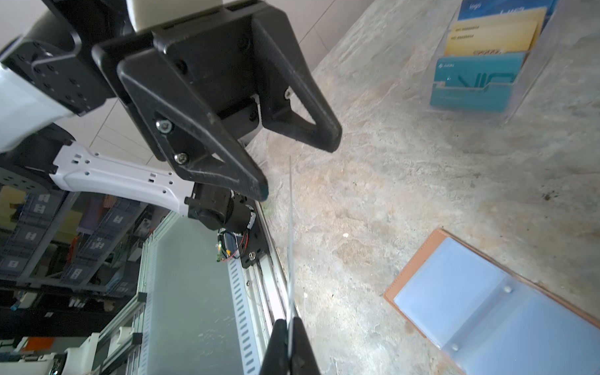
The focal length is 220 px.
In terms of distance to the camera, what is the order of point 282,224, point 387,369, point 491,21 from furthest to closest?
point 282,224
point 491,21
point 387,369

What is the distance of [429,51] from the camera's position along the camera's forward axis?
41.2 centimetres

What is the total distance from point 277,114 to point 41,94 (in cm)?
19.8

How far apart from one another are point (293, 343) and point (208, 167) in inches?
3.61

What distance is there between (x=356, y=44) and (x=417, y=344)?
21.84 inches

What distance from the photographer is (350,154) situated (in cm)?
41.8

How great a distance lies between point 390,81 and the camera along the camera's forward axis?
0.436m

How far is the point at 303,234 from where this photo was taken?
40.3cm

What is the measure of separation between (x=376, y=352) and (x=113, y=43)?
349 millimetres

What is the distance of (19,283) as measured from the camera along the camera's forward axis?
1883mm

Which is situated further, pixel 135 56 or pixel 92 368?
pixel 92 368

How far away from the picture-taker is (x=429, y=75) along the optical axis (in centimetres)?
34.2

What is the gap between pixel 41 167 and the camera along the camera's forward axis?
11.12 inches

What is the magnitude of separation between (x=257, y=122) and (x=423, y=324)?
260 millimetres

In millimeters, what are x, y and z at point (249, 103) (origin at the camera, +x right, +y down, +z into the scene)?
(-37, -55, 160)

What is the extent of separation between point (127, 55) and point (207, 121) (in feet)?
0.189

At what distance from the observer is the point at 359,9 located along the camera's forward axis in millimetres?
636

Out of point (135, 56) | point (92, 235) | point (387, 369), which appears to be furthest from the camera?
point (92, 235)

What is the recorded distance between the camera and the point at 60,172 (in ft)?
0.950

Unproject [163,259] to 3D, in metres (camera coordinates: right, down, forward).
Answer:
(-0.442, 0.218, 0.677)

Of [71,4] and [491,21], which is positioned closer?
[71,4]

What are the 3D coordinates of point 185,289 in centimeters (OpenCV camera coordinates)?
(-29.8, 24.7, 54.1)

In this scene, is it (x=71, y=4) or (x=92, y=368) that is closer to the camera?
(x=71, y=4)
